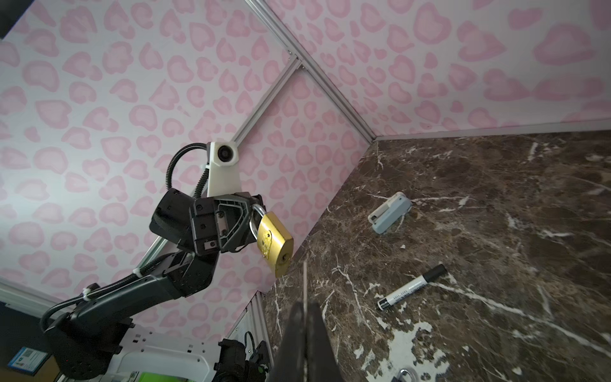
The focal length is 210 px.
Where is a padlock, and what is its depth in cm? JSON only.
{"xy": [274, 239], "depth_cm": 19.5}
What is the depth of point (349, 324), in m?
0.457
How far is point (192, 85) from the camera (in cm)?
66.0
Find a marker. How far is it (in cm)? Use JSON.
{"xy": [438, 271], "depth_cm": 37.0}
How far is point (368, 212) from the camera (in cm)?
60.9
